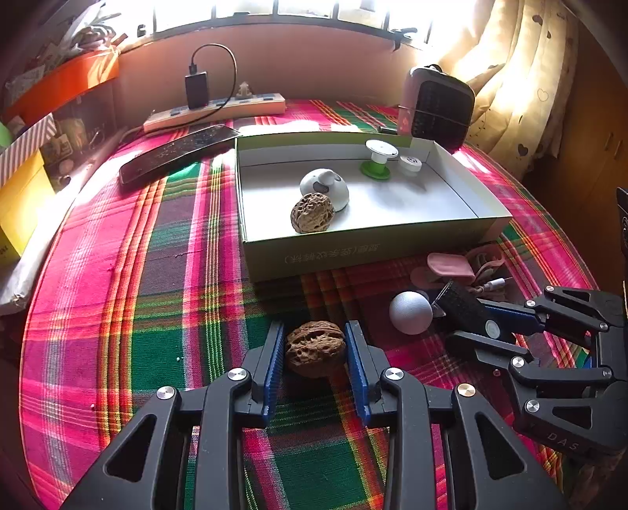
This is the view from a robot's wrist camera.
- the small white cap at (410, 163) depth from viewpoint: 23 cm.
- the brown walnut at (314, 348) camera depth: 10 cm.
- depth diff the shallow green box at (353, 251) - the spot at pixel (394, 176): -10 cm.
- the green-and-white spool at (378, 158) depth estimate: 22 cm.
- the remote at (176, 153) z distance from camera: 23 cm.
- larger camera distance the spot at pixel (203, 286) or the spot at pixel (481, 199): The spot at pixel (481, 199).
